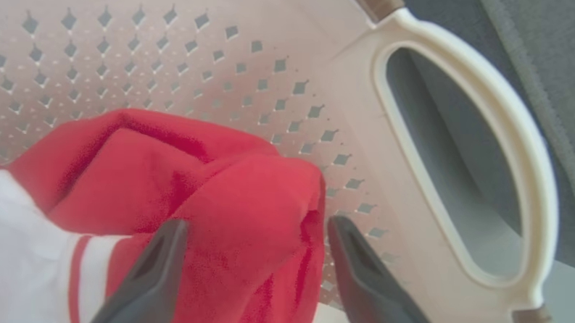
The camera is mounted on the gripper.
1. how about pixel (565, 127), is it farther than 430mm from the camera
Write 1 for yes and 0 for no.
0
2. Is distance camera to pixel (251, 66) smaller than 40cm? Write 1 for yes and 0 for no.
1
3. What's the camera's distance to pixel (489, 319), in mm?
Looks like 135mm.
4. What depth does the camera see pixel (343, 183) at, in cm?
Roughly 16.3cm from the viewpoint.
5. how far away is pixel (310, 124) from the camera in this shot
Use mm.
I'd say 163mm.
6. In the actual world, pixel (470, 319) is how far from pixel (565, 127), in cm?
~15.3cm
